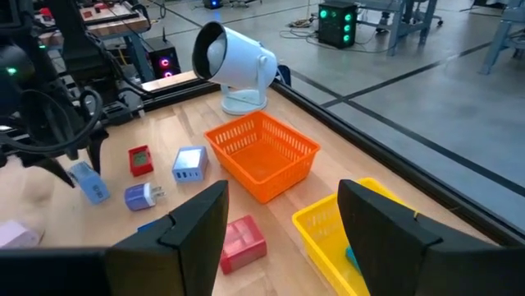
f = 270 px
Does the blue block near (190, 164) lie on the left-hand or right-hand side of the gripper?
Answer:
left
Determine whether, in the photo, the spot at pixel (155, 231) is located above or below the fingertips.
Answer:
below
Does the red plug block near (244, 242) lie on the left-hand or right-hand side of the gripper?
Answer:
left
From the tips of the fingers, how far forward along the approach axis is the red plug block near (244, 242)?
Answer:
14.4 centimetres
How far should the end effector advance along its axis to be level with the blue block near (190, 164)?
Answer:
28.2 centimetres
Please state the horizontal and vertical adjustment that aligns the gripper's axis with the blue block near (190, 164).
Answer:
left 12.1 centimetres, then down 11.5 centimetres
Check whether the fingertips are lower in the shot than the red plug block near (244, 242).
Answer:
no
